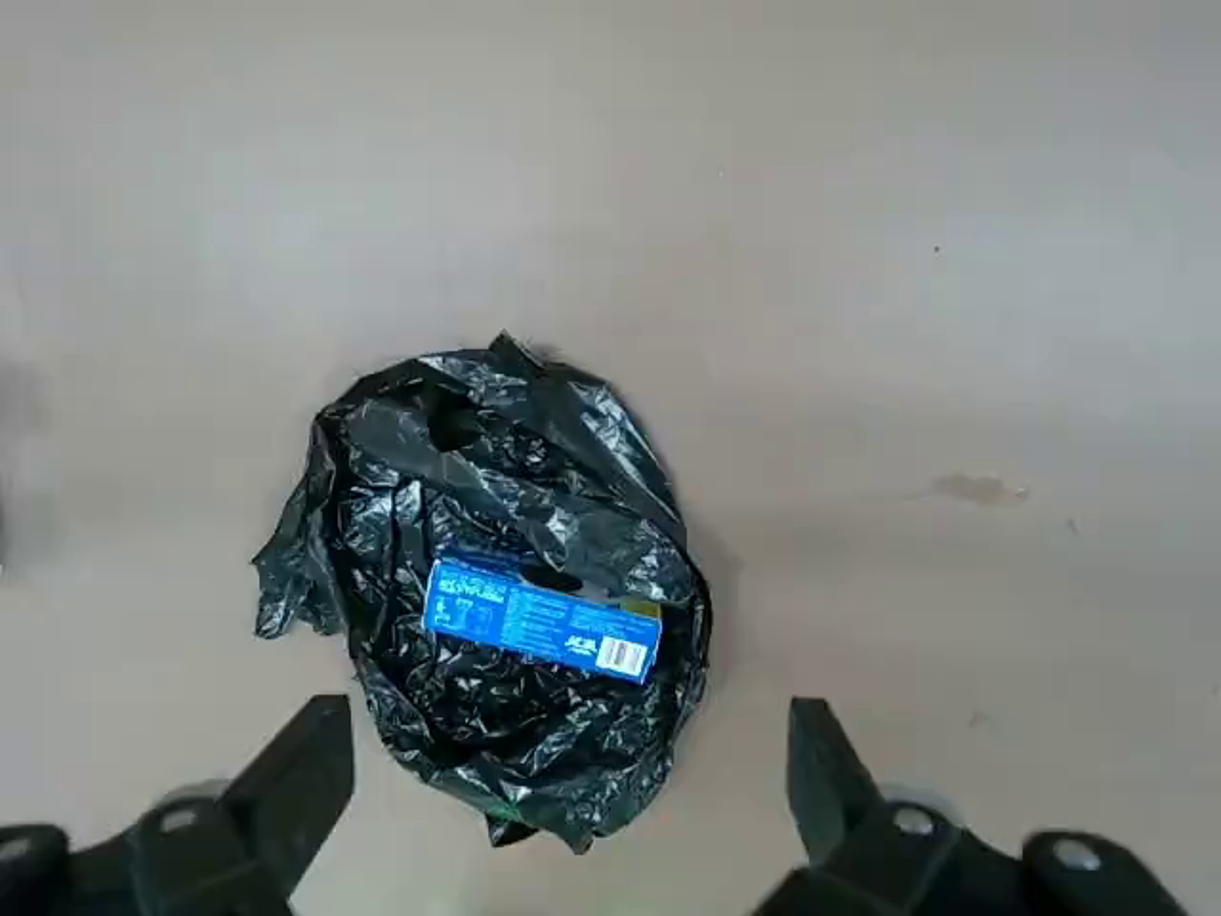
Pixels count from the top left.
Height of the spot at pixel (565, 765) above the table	6.6 centimeters
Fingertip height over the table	44.1 centimeters
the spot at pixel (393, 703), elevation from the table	2.9 centimeters
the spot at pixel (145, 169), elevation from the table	0.0 centimeters
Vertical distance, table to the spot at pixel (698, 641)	5.5 centimeters
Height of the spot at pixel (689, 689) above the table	4.9 centimeters
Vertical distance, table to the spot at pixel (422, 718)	2.7 centimeters
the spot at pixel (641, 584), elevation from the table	8.8 centimeters
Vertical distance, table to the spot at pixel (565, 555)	11.5 centimeters
